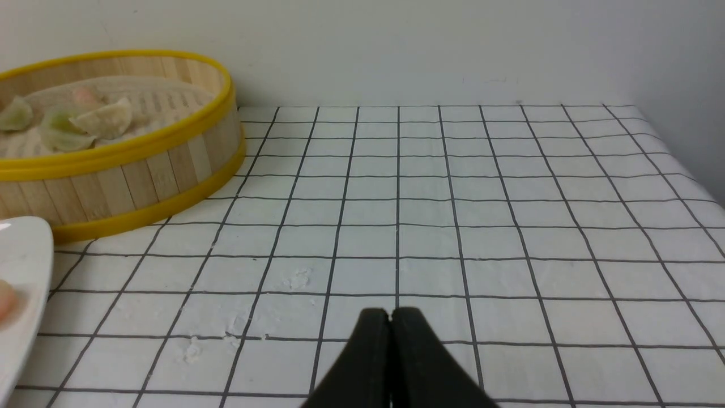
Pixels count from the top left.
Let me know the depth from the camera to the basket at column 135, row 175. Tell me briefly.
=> Looks like 39.2 centimetres.
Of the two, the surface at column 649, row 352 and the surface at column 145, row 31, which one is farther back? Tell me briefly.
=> The surface at column 145, row 31 lies farther out.
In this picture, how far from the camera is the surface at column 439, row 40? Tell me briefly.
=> Around 55.3 centimetres.
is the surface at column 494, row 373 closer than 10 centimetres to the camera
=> no
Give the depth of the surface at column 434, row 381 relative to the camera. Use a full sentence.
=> The camera is 8.3 centimetres from the surface at column 434, row 381.
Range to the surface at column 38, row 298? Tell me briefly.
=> It's 32.2 centimetres away.
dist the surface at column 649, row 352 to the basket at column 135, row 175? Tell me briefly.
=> 36.9 centimetres
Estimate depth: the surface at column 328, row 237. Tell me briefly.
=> It's 39.5 centimetres away.
